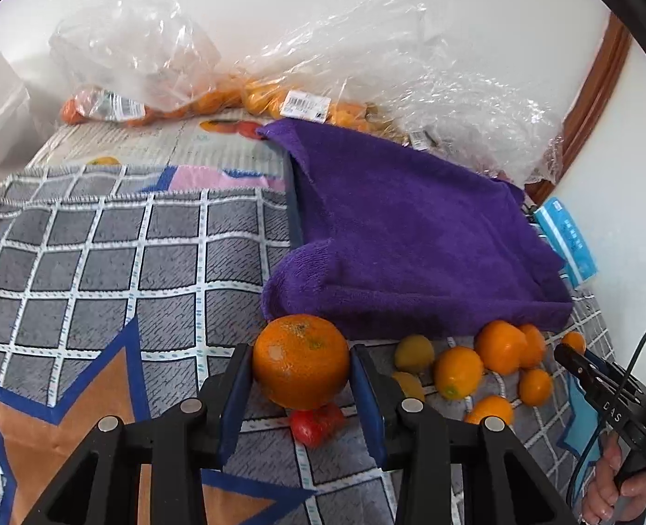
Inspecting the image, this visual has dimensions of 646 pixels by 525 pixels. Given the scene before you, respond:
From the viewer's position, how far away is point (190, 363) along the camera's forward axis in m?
0.122

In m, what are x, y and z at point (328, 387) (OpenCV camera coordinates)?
(0.003, 0.047, 0.100)

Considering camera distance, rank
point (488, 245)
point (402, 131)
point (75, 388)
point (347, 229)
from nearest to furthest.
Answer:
1. point (75, 388)
2. point (347, 229)
3. point (488, 245)
4. point (402, 131)

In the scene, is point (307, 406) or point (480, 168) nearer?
point (307, 406)

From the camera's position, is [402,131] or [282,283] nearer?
[282,283]

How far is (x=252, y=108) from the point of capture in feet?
1.024

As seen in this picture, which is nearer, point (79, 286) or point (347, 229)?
point (79, 286)

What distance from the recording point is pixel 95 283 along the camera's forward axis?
130 millimetres

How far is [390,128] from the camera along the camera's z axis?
33.2cm

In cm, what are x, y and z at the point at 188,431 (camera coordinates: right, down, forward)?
(-3.5, 4.4, 5.9)

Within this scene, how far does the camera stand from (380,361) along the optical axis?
16.0 cm

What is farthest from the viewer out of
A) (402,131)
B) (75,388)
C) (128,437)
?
(402,131)

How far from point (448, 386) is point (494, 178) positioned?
0.361 meters

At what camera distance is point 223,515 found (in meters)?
0.081

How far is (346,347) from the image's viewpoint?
112 mm

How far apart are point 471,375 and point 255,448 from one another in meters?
0.129

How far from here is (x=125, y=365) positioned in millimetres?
109

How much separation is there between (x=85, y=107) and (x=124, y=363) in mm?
280

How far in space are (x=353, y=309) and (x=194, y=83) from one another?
259mm

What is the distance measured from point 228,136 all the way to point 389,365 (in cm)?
26.0

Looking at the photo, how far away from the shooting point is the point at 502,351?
0.164 meters

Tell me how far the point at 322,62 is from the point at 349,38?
5.1cm

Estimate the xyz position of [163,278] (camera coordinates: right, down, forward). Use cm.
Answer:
(-9.3, 0.8, 14.8)
